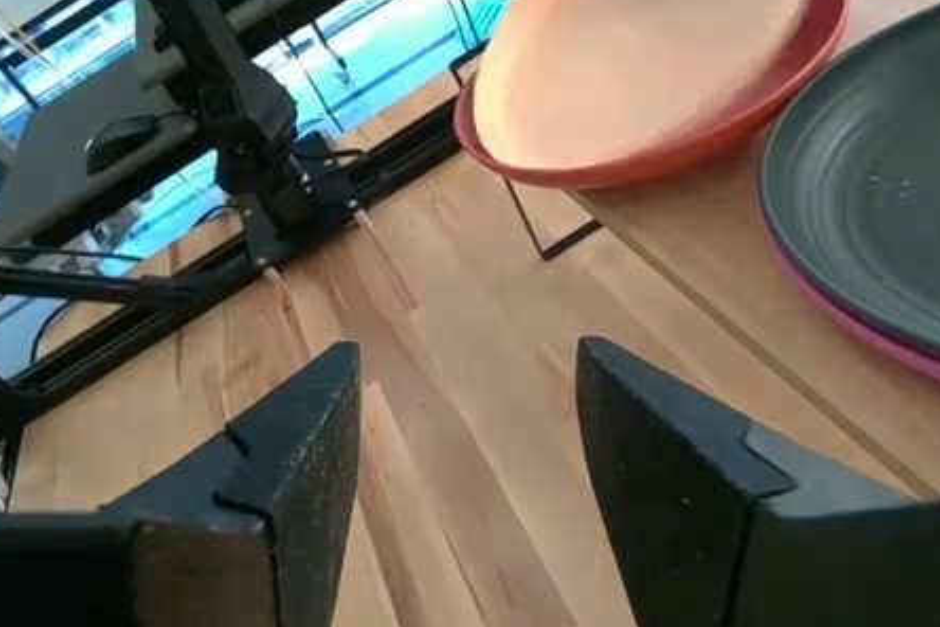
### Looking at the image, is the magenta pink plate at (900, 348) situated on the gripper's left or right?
Should be right.

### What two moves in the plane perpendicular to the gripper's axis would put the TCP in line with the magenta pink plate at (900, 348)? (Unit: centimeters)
Shift 13.6 centimeters right and 4.2 centimeters down.

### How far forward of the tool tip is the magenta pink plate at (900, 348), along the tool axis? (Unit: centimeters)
Around 8.3 centimeters forward.

